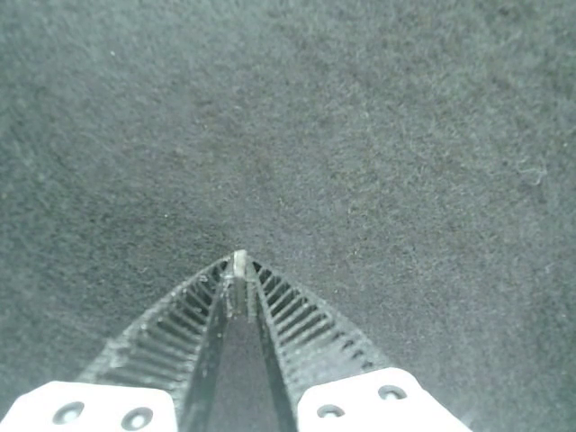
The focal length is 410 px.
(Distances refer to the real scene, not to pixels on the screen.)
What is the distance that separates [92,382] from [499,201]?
130 mm

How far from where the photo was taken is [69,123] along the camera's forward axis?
0.128 meters

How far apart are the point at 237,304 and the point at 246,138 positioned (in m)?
0.052

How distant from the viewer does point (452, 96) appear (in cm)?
13.5

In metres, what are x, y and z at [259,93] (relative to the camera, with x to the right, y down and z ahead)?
(-0.006, -0.038, 0.131)

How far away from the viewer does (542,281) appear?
14.1cm

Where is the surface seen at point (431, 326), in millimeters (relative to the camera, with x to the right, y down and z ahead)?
(51, 39, 138)

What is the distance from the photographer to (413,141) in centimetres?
13.5

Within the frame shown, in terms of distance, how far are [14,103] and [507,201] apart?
0.162 m

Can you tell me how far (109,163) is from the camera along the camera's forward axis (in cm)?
13.0

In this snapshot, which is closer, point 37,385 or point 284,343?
point 284,343

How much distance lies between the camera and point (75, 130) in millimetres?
128

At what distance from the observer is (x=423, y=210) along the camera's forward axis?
137 mm

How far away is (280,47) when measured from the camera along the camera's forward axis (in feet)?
0.430

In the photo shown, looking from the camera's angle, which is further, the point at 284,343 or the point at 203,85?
the point at 203,85

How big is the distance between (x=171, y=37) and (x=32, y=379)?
0.116m

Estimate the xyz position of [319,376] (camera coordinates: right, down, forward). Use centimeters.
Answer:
(0.8, 3.3, 8.3)

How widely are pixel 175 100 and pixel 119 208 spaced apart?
39 millimetres

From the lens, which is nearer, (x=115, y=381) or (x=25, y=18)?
(x=115, y=381)

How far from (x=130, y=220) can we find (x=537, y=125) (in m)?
0.139

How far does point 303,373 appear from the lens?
83 mm
